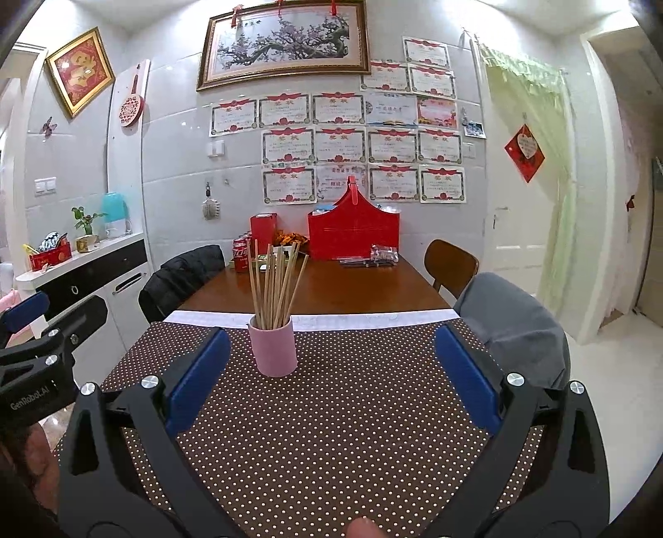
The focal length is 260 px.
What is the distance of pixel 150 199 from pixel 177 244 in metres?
0.346

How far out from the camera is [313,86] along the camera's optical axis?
43.49 inches

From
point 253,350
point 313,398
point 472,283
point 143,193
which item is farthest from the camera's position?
point 143,193

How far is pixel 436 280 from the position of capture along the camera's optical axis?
1169 millimetres

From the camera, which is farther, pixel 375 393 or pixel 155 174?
pixel 155 174

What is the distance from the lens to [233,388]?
39.1cm

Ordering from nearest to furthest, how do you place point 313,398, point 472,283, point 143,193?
point 313,398 → point 472,283 → point 143,193

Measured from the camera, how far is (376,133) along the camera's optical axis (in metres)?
1.181

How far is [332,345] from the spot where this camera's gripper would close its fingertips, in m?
0.428

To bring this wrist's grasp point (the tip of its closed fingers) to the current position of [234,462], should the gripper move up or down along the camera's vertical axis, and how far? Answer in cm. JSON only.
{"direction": "down", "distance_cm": 24.6}

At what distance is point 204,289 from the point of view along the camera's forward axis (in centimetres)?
82.7

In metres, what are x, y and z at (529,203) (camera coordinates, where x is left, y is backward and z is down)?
(-1.378, -1.380, -0.366)

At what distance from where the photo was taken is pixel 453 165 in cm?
122.6

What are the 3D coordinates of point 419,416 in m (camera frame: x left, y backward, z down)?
(-0.134, -0.322, 0.250)

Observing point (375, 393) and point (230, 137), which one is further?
point (230, 137)

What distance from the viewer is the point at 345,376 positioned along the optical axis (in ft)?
1.407

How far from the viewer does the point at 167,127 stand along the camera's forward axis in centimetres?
112.2

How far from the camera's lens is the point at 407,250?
1.346m

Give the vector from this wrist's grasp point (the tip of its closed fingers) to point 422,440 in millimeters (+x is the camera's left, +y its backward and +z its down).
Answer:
(-125, -147, 228)

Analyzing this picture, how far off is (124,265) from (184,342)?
1.019 meters

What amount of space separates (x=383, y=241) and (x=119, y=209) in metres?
1.545

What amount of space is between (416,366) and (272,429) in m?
0.286

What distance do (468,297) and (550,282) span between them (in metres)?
1.615

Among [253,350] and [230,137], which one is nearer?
[253,350]

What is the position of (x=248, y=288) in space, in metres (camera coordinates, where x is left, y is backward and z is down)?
(0.290, -0.843, 0.113)

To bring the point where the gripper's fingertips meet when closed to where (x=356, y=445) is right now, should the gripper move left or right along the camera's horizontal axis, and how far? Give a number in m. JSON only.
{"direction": "right", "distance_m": 0.031}

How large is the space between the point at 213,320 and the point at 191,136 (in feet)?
3.589
